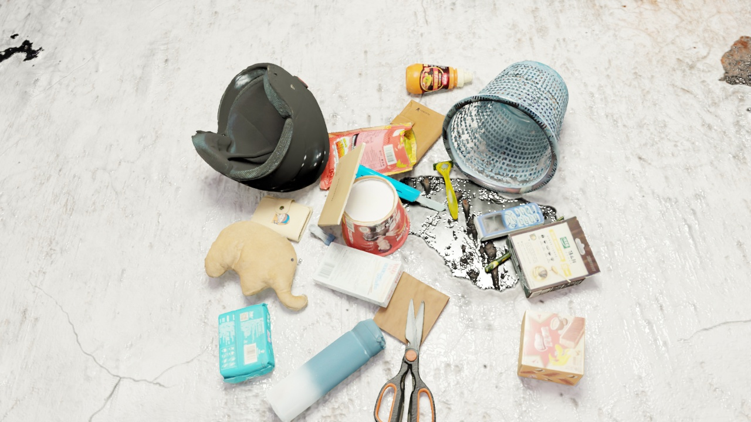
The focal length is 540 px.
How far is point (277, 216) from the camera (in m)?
1.092
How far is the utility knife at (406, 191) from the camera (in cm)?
107.2
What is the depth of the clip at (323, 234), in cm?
107.3
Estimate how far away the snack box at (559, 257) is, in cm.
95.7
